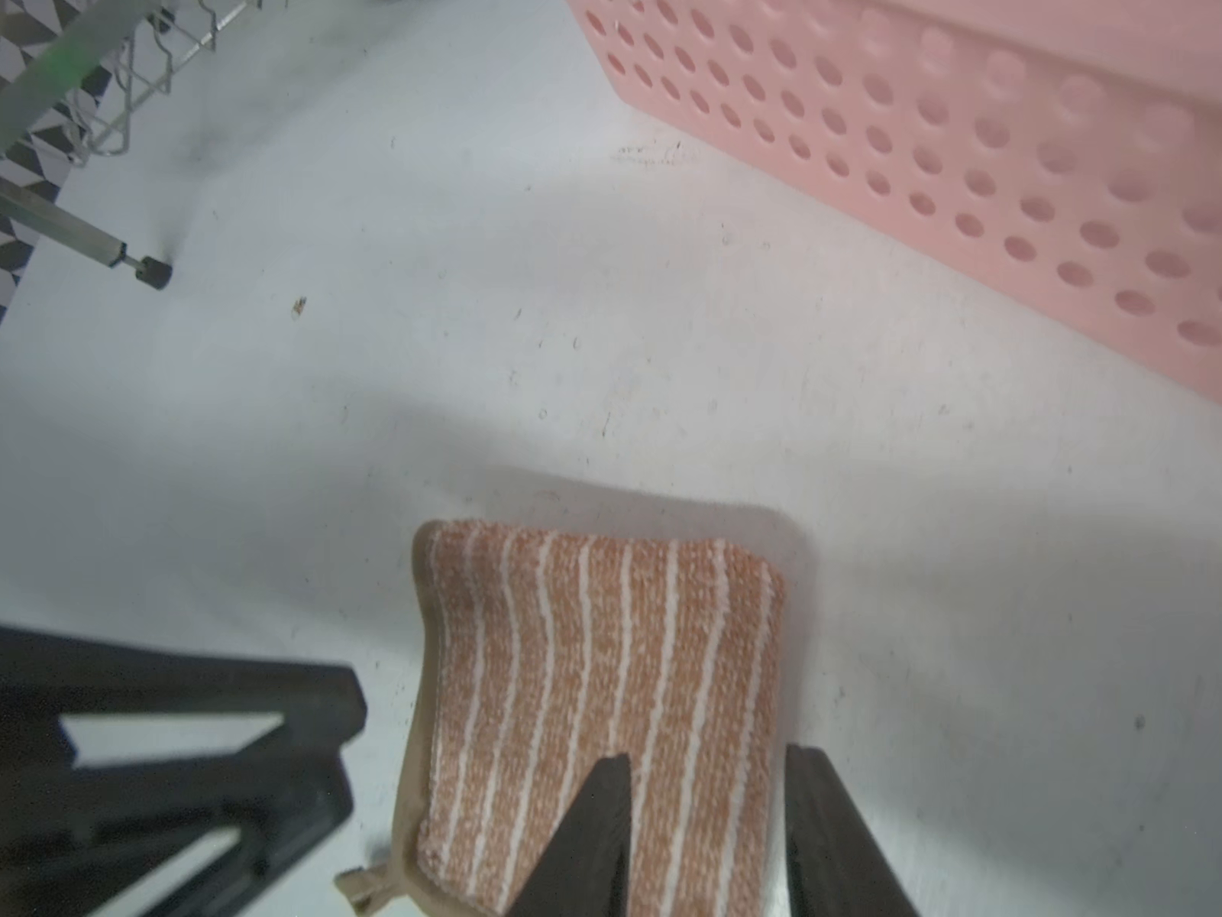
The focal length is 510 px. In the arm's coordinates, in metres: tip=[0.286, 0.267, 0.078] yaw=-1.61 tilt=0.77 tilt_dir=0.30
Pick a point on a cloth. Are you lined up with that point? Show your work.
Cloth: pixel (598, 658)
Spot straight below the gripper: (726, 710)
Gap right in the image ≈ -0.039 m
Gap up in the image ≈ 0.011 m
Image right, in the arm's axes = (cos(yaw), sin(yaw)) = (cos(-1.61), sin(-1.61)) = (-0.039, -0.999)
Image up, in the arm's axes = (-sin(yaw), cos(yaw)) = (0.999, -0.039)
Move = gap right * image right + gap up * image up = -0.039 * (-0.039, -0.999) + 0.011 * (0.999, -0.039) = (0.013, 0.039) m
New position = tip + move = (0.286, 0.267) + (0.013, 0.039) = (0.299, 0.306) m
Distance to move = sqrt(0.013^2 + 0.039^2) = 0.041 m
Lined up (within 0.02 m)? 0.041 >= 0.02, so no
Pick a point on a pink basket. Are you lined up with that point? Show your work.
Pink basket: pixel (1009, 159)
Spot straight below the gripper: (726, 710)
Gap right in the image ≈ 0.074 m
Gap up in the image ≈ 0.114 m
Image right, in the arm's axes = (cos(yaw), sin(yaw)) = (cos(-1.61), sin(-1.61)) = (-0.039, -0.999)
Image up, in the arm's axes = (-sin(yaw), cos(yaw)) = (0.999, -0.039)
Move = gap right * image right + gap up * image up = 0.074 * (-0.039, -0.999) + 0.114 * (0.999, -0.039) = (0.111, -0.078) m
New position = tip + move = (0.286, 0.267) + (0.111, -0.078) = (0.397, 0.189) m
Distance to move = sqrt(0.111^2 + (-0.078)^2) = 0.136 m
Lined up (within 0.02 m)? 0.136 >= 0.02, so no
